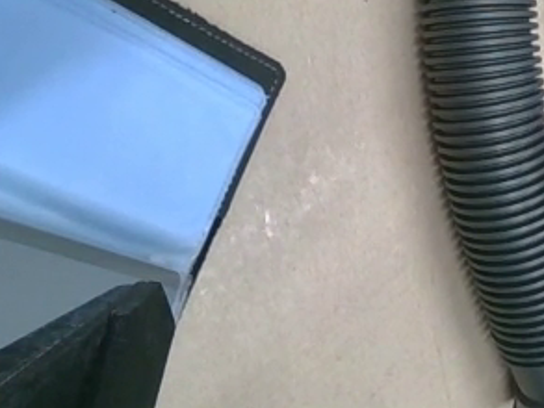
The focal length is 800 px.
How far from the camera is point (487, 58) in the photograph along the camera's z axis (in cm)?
29.6

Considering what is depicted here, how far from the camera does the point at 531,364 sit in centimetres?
32.9

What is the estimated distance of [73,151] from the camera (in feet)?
0.83

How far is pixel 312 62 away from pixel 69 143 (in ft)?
0.31

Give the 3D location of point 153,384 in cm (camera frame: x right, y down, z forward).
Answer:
(-2.0, 3.2, 14.8)

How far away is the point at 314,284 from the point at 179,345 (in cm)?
5.7

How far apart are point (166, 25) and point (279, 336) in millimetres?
121

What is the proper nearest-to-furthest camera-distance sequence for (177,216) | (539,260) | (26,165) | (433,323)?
(26,165) < (177,216) < (539,260) < (433,323)

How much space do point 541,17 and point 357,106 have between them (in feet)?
0.37

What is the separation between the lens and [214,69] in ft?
0.89

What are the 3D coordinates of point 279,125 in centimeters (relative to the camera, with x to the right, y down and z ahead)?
(0.4, -2.9, 29.6)

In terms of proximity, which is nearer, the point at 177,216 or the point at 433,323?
the point at 177,216

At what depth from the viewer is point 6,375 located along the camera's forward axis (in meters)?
0.10

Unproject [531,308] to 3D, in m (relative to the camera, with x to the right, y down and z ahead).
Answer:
(0.107, 0.043, 0.318)

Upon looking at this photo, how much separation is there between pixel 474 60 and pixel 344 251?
90 mm

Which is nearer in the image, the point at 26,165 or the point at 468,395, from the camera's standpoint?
the point at 26,165

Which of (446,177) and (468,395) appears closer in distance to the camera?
(446,177)

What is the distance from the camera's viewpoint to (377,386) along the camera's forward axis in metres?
0.33

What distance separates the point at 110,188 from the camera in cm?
26.0

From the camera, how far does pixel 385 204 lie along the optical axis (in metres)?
0.32

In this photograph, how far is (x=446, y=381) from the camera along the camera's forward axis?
35.2cm

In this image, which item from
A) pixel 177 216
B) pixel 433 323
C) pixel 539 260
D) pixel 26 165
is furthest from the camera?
pixel 433 323
